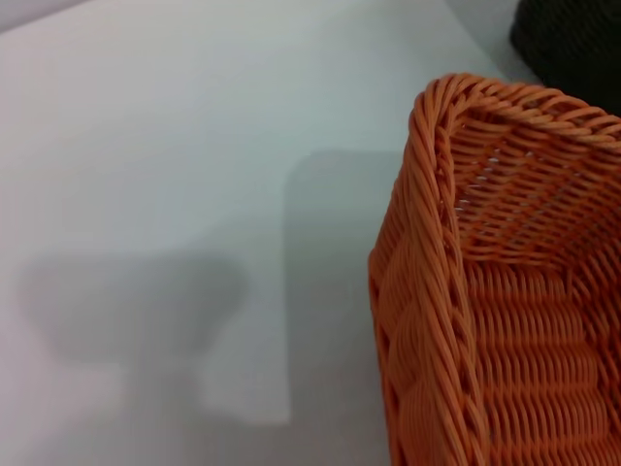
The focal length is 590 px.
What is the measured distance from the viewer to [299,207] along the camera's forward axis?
35.7 centimetres

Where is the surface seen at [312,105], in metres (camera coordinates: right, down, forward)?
(0.006, -0.086, 0.389)

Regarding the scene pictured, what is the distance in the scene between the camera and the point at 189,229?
34.0 cm

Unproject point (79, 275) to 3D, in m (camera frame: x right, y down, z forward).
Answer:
(-0.121, 0.021, 0.320)

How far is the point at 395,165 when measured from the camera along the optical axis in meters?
0.38

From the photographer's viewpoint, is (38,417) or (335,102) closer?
(38,417)

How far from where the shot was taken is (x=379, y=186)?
14.64 inches

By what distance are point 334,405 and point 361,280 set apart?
2.89 inches

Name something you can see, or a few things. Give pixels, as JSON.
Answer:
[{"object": "brown basket", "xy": [571, 39]}]

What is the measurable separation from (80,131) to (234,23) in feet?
0.43

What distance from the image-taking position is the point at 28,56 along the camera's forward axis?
37.8 cm

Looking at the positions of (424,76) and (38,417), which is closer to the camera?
(38,417)

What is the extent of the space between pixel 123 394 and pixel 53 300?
0.207ft

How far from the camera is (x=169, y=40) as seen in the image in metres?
0.40

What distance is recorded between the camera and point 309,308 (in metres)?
0.33

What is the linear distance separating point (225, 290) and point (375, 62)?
195 mm

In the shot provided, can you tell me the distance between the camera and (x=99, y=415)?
0.29 metres
